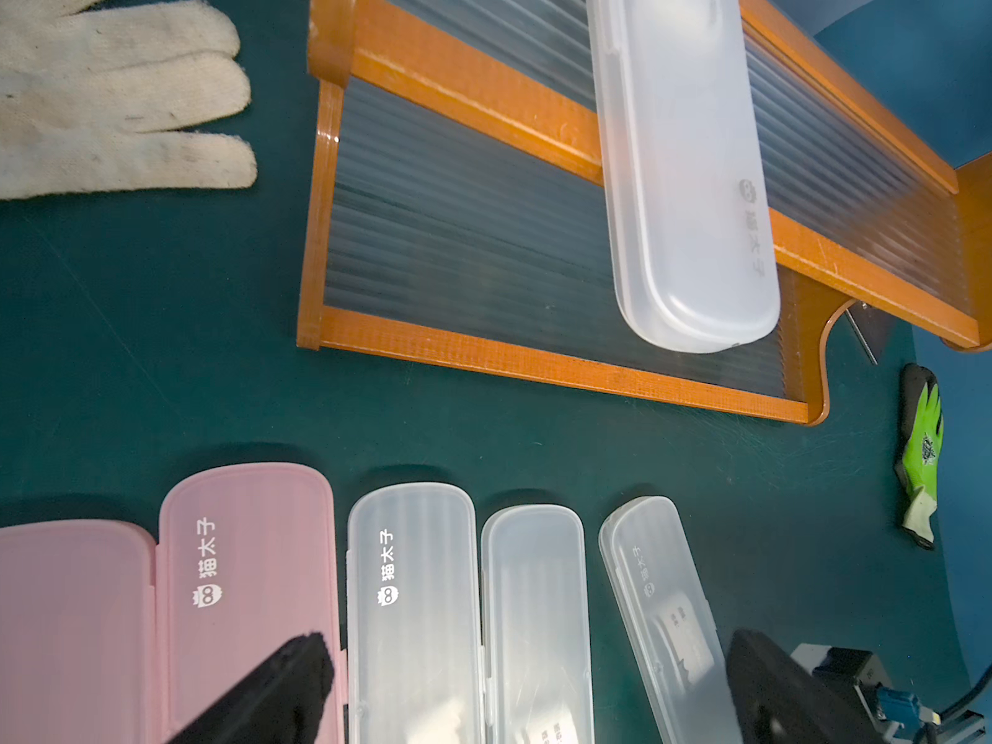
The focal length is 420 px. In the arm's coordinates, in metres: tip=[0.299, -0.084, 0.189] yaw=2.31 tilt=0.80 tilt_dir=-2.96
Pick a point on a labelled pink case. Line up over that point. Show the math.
Labelled pink case: pixel (101, 637)
Spot straight below the gripper: (392, 550)
Gap right in the picture ≈ -0.121 m
Gap up in the picture ≈ -0.027 m
Picture right, in the arm's axes = (cos(yaw), sin(yaw)) = (cos(2.31), sin(2.31)) = (-0.674, 0.739)
Picture up, in the arm's axes = (-sin(yaw), cos(yaw)) = (-0.739, -0.674)
Move = gap right × picture right + gap up × picture up = -0.121 × (-0.674, 0.739) + (-0.027) × (-0.739, -0.674) = (0.102, -0.071) m
Goal = tip + move = (0.299, -0.084) + (0.102, -0.071) = (0.401, -0.155) m
Length of the move = √(0.102² + (-0.071)²) = 0.124 m
Already lined up (within 0.02 m)? 0.124 ≥ 0.02, so no
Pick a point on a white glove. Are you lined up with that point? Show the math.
White glove: pixel (68, 94)
Spot straight below the gripper: (392, 550)
Gap right in the picture ≈ -0.160 m
Gap up in the picture ≈ 0.206 m
Picture right, in the arm's axes = (cos(yaw), sin(yaw)) = (cos(2.31), sin(2.31)) = (-0.674, 0.739)
Picture up, in the arm's axes = (-sin(yaw), cos(yaw)) = (-0.739, -0.674)
Move = gap right × picture right + gap up × picture up = -0.160 × (-0.674, 0.739) + 0.206 × (-0.739, -0.674) = (-0.044, -0.257) m
Goal = tip + move = (0.299, -0.084) + (-0.044, -0.257) = (0.255, -0.341) m
Length of the move = √((-0.044)² + (-0.257)²) = 0.261 m
Lined up (within 0.02 m)? 0.261 ≥ 0.02, so no
